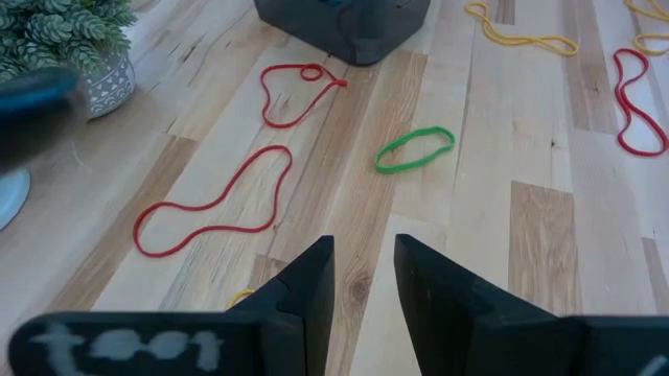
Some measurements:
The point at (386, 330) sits 21.1 cm from the camera.
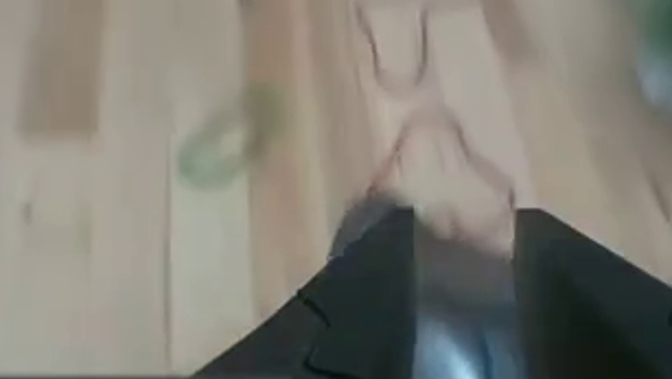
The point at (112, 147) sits 43.8 cm from the camera.
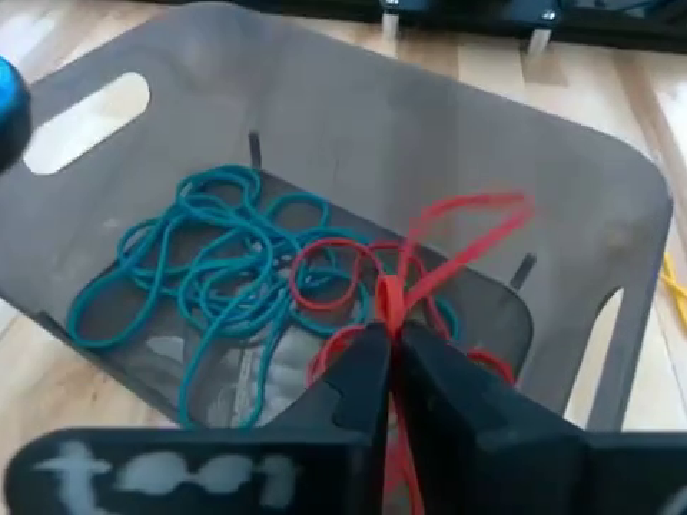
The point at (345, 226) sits 22.3 cm from the camera.
